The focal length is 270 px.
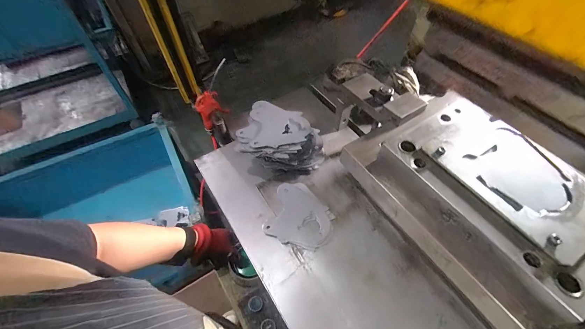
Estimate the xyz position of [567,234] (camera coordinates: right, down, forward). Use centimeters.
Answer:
(36.7, 9.3, 35.6)

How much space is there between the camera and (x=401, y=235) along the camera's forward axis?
56.2 cm

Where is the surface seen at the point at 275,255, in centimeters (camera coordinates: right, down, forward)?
(-3.5, 18.6, 54.4)

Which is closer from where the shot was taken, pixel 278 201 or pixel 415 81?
pixel 278 201

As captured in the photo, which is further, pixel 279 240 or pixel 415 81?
pixel 415 81

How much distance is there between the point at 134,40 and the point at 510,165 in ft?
8.771

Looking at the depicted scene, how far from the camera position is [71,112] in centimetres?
194.9

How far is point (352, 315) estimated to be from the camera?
0.494 m

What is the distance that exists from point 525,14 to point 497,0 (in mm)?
18

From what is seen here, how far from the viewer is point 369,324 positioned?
48.6cm

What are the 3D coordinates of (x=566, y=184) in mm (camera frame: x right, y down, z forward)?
(417, 31, 406)

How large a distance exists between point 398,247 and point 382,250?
3.3cm

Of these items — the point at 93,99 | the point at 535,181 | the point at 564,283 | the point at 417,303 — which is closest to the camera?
the point at 564,283

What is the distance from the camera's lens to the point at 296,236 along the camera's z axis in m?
0.562

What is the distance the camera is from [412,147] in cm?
45.7

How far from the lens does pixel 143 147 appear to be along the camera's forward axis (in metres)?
1.549

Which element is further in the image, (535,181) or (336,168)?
(336,168)

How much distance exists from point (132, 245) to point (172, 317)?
0.726 ft

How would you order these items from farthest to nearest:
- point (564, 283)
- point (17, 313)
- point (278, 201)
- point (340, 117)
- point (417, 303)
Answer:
point (340, 117) > point (278, 201) > point (417, 303) > point (564, 283) > point (17, 313)

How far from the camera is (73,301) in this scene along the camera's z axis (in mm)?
200

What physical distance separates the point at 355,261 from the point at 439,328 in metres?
0.175

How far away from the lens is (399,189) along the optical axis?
0.474 meters

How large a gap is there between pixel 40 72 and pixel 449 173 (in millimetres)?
2908
